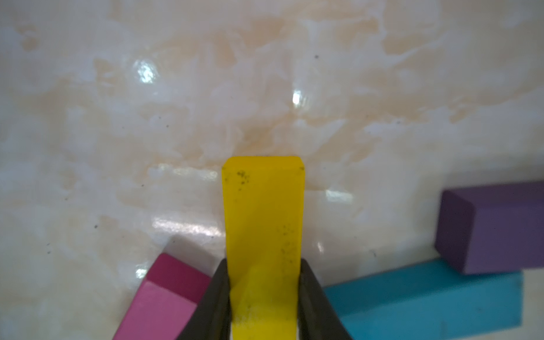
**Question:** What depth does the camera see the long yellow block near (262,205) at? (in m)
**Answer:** 0.069

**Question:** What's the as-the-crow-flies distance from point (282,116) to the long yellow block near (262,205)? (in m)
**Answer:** 0.034

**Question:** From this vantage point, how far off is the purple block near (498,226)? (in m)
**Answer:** 0.077

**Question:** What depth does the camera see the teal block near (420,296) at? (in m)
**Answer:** 0.084

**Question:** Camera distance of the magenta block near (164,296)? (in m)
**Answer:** 0.081

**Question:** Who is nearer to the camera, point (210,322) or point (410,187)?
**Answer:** point (210,322)

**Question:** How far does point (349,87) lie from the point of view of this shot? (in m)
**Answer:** 0.075

